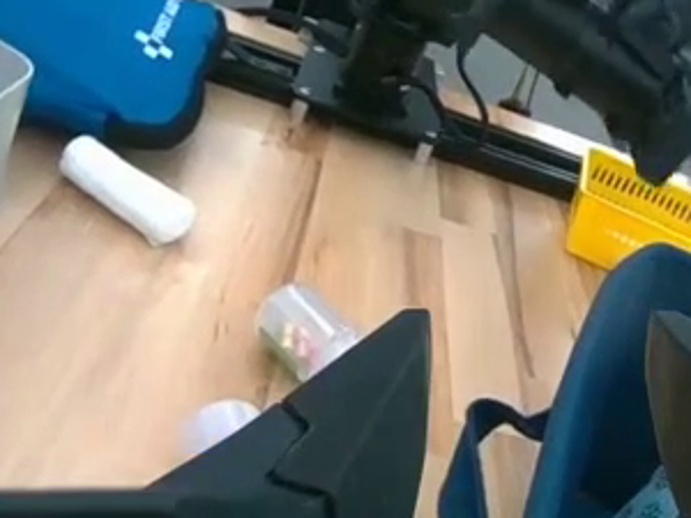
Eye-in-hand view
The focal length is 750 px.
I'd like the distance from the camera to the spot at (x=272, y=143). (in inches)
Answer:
approximately 22 inches
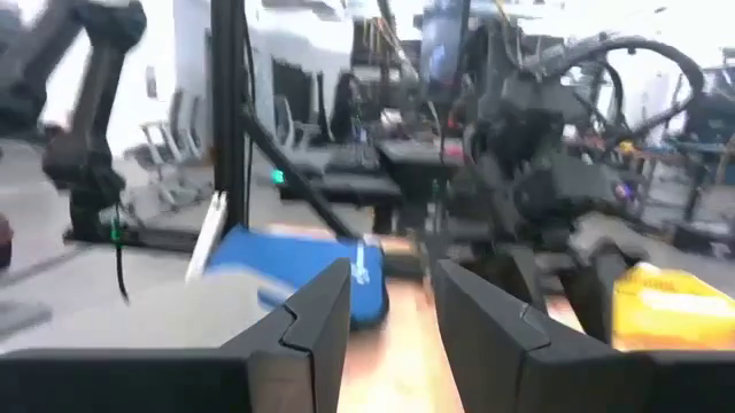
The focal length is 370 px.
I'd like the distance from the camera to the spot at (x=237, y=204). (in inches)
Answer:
approximately 22 inches
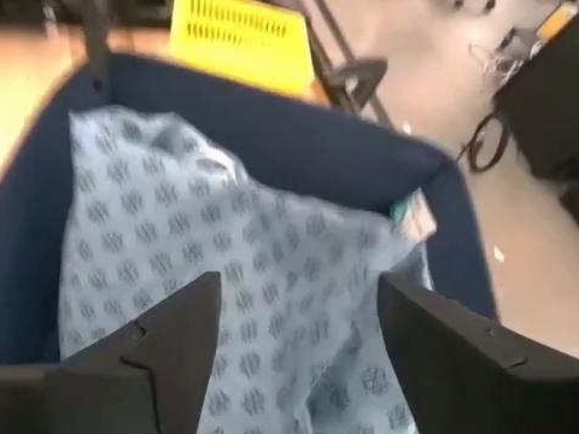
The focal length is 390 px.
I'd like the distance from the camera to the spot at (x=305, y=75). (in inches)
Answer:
approximately 16 inches
